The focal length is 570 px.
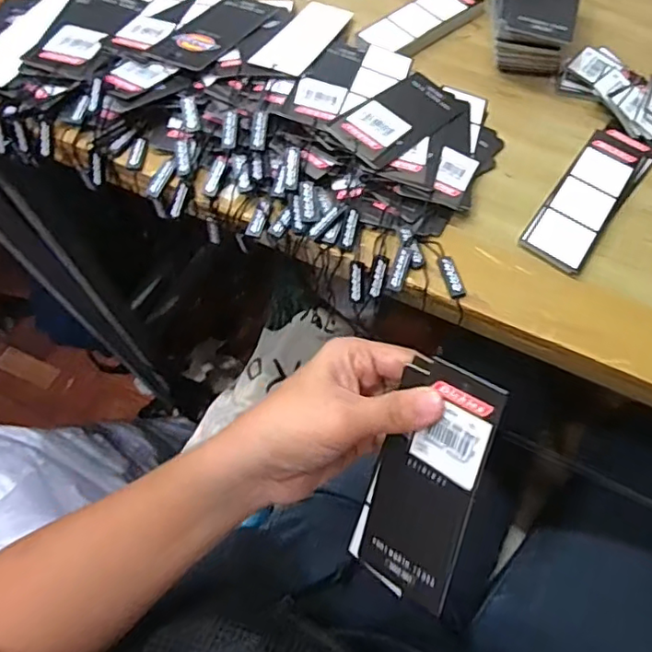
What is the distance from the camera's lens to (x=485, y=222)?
361 mm

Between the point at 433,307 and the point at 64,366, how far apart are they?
1.089 meters

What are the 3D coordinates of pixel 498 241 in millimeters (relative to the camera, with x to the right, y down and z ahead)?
(114, -57, 356)

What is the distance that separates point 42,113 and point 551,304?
364 mm

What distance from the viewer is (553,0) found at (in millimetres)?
384

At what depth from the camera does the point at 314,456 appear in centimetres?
27.4

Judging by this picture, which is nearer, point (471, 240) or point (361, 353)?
point (361, 353)

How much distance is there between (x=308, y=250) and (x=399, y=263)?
60 mm

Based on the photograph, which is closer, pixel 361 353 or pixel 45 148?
pixel 361 353

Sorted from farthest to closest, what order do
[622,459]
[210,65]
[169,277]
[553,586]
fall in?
[169,277] > [622,459] > [553,586] > [210,65]

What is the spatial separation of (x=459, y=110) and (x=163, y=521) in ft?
1.055

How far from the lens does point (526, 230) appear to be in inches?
13.91

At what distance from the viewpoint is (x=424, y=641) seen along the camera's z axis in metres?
0.418

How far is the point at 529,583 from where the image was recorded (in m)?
0.486

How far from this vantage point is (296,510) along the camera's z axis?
1.583 feet

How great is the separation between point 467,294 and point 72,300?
1.923ft

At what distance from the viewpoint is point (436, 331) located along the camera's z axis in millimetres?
539

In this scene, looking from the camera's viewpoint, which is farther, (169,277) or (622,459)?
(169,277)

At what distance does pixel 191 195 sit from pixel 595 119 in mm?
305

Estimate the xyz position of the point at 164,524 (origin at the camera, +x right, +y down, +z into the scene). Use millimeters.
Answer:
(-74, 89, 299)

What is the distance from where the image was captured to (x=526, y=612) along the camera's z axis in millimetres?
469

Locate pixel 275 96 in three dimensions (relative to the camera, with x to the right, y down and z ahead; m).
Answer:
(-0.034, -0.162, 0.375)

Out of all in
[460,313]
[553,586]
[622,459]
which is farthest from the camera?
[622,459]
